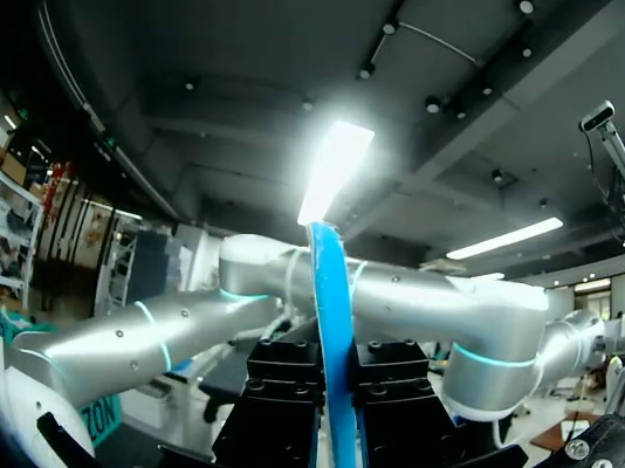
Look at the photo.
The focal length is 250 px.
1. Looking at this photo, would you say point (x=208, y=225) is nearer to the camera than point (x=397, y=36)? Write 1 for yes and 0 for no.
0
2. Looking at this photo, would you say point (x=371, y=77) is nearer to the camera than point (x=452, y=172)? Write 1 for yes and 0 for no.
1
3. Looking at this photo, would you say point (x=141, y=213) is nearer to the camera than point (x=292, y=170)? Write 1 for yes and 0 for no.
0
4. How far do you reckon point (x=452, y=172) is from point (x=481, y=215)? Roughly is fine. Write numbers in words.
ninety-four centimetres
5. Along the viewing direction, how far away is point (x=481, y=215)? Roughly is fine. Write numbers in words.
two hundred seventy-eight centimetres
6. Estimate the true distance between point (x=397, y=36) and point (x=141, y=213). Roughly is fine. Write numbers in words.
five hundred eight centimetres
